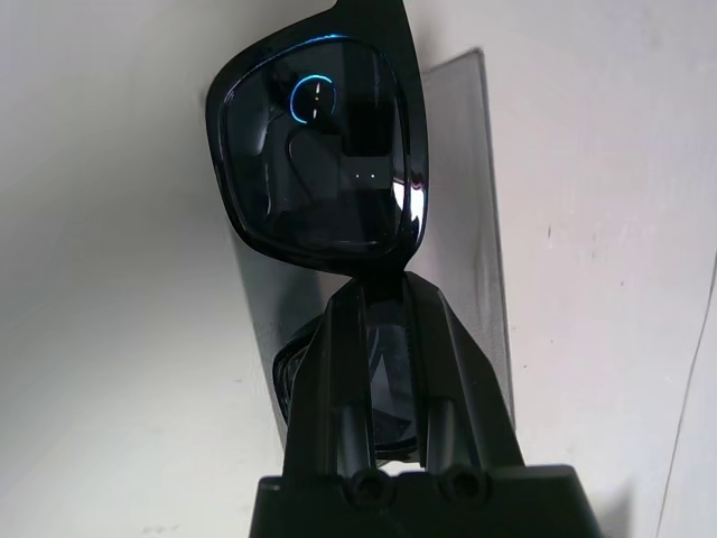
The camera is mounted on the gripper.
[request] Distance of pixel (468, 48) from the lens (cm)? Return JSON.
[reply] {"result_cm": 18.8}
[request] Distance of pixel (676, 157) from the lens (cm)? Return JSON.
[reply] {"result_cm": 27.1}
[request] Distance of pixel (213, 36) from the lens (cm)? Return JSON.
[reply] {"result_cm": 14.2}
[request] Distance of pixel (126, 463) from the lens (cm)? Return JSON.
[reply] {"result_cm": 15.0}
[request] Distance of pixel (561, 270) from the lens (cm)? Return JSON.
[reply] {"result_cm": 23.8}
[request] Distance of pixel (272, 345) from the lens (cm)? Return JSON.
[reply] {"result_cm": 16.9}
